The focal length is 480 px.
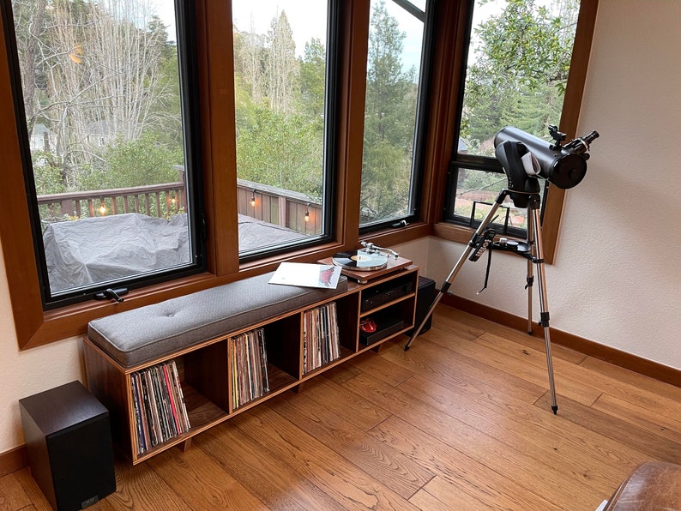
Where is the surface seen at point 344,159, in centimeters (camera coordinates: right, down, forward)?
(2, -53, 264)

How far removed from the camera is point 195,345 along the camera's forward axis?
5.71 ft

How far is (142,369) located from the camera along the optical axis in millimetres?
1653

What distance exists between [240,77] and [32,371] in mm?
1449

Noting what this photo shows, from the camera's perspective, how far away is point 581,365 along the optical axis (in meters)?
2.65

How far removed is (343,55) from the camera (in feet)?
8.20

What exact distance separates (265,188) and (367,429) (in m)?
1.25

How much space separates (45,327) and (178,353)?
486 mm

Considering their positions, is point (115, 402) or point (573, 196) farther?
point (573, 196)

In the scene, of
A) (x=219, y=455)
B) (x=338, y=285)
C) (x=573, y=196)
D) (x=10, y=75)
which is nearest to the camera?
(x=10, y=75)

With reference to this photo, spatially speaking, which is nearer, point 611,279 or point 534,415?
point 534,415

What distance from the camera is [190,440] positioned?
193 centimetres

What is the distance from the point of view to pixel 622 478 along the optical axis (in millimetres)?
1815

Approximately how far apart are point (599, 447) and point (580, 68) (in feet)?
6.08

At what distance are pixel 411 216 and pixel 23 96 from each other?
7.61 feet

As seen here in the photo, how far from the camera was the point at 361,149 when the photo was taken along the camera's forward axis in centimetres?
268

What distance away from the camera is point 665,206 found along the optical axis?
7.79 feet

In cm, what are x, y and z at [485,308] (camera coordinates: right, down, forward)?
(97, 35, 319)

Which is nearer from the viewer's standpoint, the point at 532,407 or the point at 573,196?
the point at 532,407

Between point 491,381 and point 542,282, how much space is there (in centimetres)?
59

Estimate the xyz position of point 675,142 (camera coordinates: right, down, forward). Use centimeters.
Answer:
(160, -54, 230)

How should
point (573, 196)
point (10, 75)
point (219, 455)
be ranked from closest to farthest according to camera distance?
point (10, 75)
point (219, 455)
point (573, 196)

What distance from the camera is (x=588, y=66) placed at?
2.48 m
